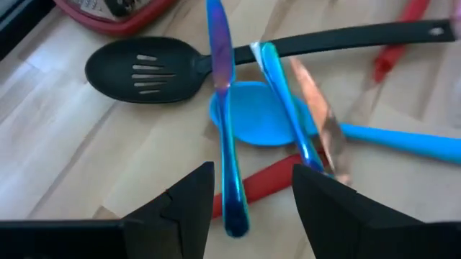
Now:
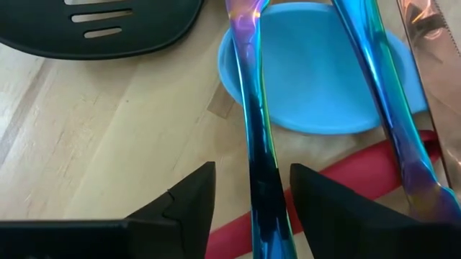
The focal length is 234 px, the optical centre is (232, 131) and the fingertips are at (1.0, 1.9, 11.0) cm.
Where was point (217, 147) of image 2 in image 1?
[206, 156]
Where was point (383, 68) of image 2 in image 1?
[295, 113]
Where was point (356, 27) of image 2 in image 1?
[281, 93]
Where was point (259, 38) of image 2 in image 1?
[229, 97]
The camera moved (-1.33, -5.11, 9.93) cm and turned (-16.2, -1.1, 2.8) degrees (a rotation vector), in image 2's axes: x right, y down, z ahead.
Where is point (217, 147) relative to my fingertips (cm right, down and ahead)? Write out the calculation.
In image 1: (206, 156)
Lens distortion: small
Corrected for the turn = (206, 156) rotated by (16.2, 1.1, -2.8) degrees = (210, 91)
Parallax in y = 91 - 147 = -56 px
Pixels from centre = 91 - 131 = -40 px
Depth = (focal length * move down - pixels from centre * move ahead) / parallax = (234 * (-5.11) - (-40) * 9.93) / (-56) = (-1195.74 - (-397.2)) / (-56) = -798.54 / (-56) = 14.3 cm
Right of the camera = (x - centre x) * depth / focal length = (217 - 232) * 14.3 / 234 = -0.9 cm
Down from the camera = (y - centre y) * depth / focal length = (147 - 131) * 14.3 / 234 = 1.0 cm
From the fingertips = (right, down, depth) - fingertips = (-0.9, 1.0, 14.3) - (1.0, 1.9, 11.0) = (-1.9, -0.9, 3.3) cm
Is that point where the fingertips would close? no
